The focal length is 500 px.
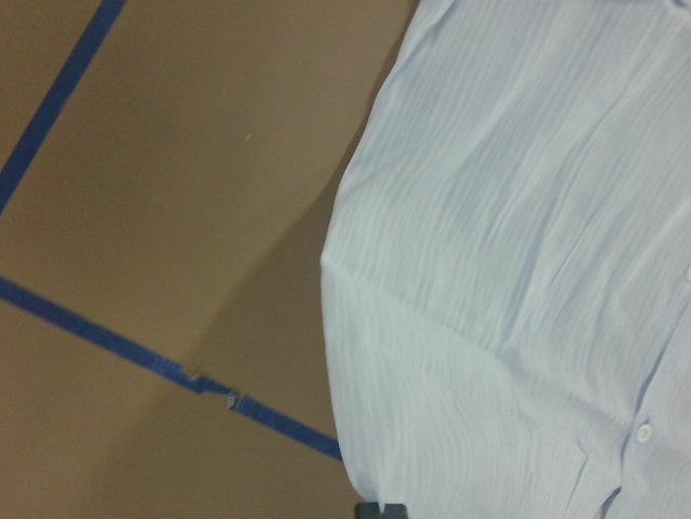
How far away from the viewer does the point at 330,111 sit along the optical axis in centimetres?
30.3

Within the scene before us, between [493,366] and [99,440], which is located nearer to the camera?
[99,440]

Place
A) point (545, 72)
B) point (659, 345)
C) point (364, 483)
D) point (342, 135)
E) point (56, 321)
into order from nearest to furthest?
point (364, 483)
point (56, 321)
point (342, 135)
point (545, 72)
point (659, 345)

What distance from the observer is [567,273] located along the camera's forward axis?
33.3 cm

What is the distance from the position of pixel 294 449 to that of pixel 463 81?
0.250m

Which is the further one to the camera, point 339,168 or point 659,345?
point 659,345

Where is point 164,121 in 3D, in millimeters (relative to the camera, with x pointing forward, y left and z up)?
(282, 102, 79)

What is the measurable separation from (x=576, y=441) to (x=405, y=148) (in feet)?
0.721

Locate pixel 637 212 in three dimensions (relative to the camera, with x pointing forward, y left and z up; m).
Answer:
(0.346, -0.201, 0.034)

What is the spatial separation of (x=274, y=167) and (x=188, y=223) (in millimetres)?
59

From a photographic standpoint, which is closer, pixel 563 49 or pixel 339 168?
pixel 339 168

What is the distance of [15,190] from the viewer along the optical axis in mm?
265

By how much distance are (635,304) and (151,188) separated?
1.059ft

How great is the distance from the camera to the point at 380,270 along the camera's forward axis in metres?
0.300

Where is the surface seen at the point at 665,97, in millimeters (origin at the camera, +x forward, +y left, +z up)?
(351, -224, 115)

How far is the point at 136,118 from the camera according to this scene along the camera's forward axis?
0.278 metres

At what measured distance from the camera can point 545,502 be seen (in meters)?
0.320

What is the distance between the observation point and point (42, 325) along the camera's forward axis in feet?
0.881

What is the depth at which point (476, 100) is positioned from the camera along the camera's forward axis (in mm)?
317

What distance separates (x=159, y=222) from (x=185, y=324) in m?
0.060

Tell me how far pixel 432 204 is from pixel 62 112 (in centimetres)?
21.5

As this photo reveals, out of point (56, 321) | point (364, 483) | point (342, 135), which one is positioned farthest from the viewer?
point (342, 135)

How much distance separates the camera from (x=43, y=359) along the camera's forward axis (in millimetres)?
269
